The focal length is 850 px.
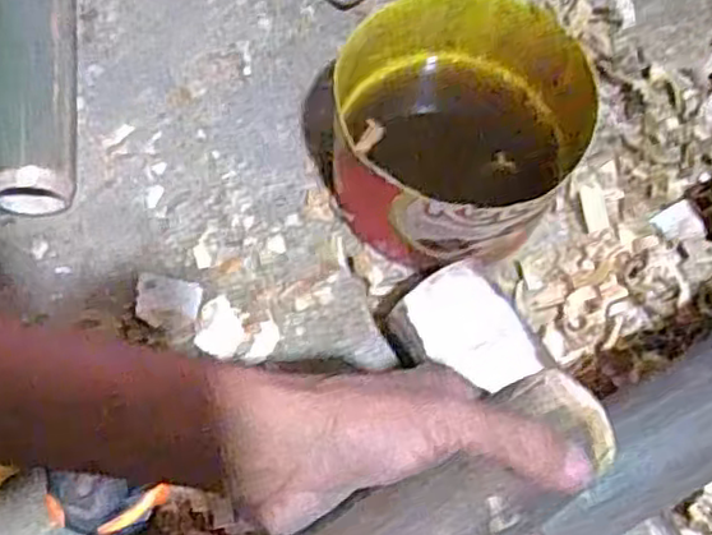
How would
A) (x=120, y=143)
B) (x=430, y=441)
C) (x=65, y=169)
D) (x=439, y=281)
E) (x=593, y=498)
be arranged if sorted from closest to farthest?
1. (x=430, y=441)
2. (x=593, y=498)
3. (x=439, y=281)
4. (x=65, y=169)
5. (x=120, y=143)

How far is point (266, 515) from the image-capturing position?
0.302 m

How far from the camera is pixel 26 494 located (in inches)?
19.19

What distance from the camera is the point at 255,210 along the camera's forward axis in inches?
22.32

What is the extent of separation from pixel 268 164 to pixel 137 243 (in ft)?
0.341

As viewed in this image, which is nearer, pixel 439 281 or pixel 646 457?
pixel 646 457

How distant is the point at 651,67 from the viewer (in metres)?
0.583

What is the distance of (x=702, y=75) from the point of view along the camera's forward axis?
581 mm

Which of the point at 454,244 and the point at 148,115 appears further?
the point at 148,115

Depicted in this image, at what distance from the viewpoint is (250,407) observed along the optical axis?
0.933 feet

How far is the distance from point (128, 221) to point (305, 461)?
1.061 feet

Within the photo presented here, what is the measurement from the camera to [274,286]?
54.6 cm

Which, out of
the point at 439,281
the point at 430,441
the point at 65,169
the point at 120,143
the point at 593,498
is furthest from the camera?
the point at 120,143

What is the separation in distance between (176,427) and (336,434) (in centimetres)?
5.4

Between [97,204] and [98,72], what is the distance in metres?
0.112

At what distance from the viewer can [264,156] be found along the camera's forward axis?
58.3 centimetres

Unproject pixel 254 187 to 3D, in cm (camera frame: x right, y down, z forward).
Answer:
(-6.9, -5.5, 57.5)

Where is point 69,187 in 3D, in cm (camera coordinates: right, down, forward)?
(-18.3, -5.1, 53.7)

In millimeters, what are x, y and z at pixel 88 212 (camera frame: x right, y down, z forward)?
(-181, -37, 568)

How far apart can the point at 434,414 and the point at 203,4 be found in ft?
1.463

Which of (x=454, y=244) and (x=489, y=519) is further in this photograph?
(x=454, y=244)

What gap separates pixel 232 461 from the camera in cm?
29.0

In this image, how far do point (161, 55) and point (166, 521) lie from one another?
33.3 cm
